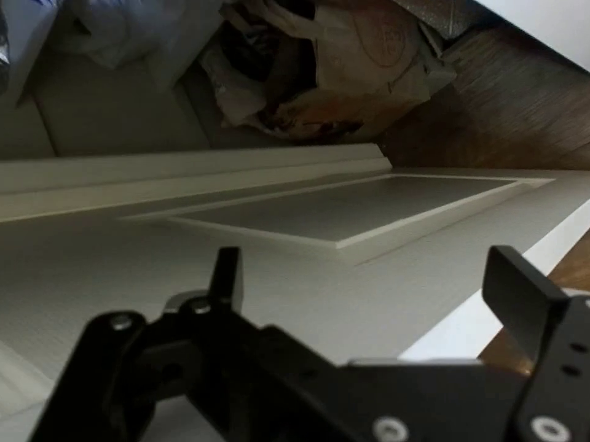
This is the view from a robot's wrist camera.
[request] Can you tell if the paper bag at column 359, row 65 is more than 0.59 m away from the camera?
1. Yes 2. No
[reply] 1
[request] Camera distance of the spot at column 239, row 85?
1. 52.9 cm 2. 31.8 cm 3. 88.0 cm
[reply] 3
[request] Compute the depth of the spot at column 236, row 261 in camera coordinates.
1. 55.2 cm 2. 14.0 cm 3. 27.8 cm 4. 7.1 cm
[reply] 2
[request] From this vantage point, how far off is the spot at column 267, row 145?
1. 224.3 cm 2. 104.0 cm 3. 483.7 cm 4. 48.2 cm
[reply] 2
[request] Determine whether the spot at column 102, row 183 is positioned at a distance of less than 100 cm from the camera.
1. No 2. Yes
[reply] 2
